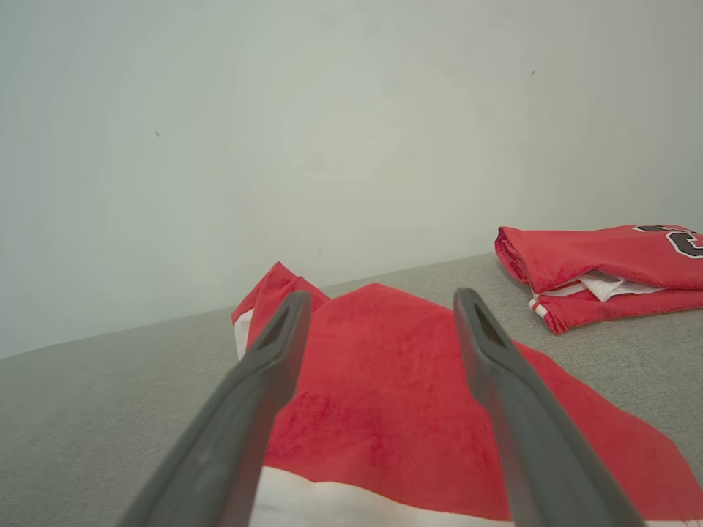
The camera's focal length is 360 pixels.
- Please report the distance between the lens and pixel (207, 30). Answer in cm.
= 54.3
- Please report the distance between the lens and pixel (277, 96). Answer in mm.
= 560
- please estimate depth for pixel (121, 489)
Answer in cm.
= 24.3
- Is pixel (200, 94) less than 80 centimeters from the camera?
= Yes
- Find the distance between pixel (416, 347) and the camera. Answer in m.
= 0.209
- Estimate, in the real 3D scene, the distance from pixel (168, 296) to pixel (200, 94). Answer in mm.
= 355
